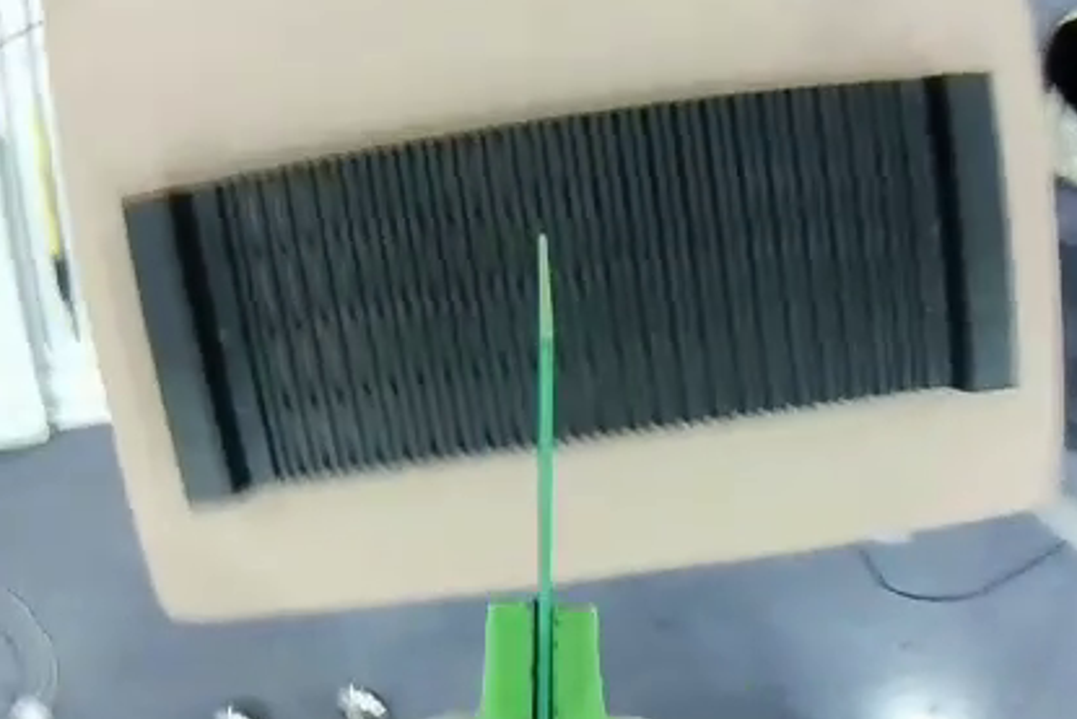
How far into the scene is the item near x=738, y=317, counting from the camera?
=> 50.1 cm
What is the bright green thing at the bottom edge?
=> It appears to be part of the gripper, holding a thin green blade-like piece.
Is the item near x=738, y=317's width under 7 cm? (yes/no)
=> no
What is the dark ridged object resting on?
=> It is resting on a beige board or tabletop with rounded corners.
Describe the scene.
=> A dark grey object with many narrow parallel ridges and a plain band at each end lies on a beige surface. A thin green blade-like piece extends over it from a green gripper part at the bottom. A grey-blue floor with a thin dark cable is visible below.
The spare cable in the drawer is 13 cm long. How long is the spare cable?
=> The spare cable is 13 cm long.
